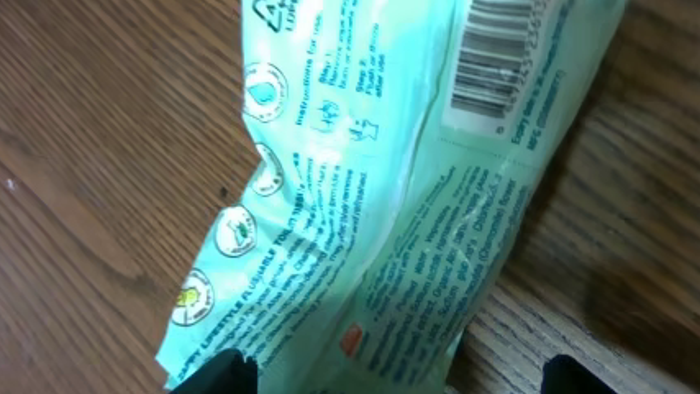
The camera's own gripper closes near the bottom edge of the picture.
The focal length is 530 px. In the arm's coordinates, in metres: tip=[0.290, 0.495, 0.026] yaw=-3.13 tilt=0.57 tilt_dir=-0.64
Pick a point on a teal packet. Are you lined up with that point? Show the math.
Teal packet: at (423, 46)
Where the gripper would land: (415, 374)
Error right in the picture: about -0.002 m
Error up in the picture: about 0.060 m
Picture right, in the arm's axes = (cos(yaw), sin(yaw)) = (cos(-3.13), sin(-3.13)) = (-1.000, -0.012)
Picture up, in the arm's axes = (-sin(yaw), cos(yaw)) = (0.012, -1.000)
Move = error right * picture right + error up * picture up = -0.002 * (-1.000, -0.012) + 0.060 * (0.012, -1.000) = (0.003, -0.060) m
New position = tip + move = (0.290, 0.495) + (0.003, -0.060) = (0.293, 0.435) m
Length of the move = sqrt(0.003^2 + (-0.060)^2) = 0.060 m
Lined up (within 0.02 m)? 0.060 >= 0.02, so no
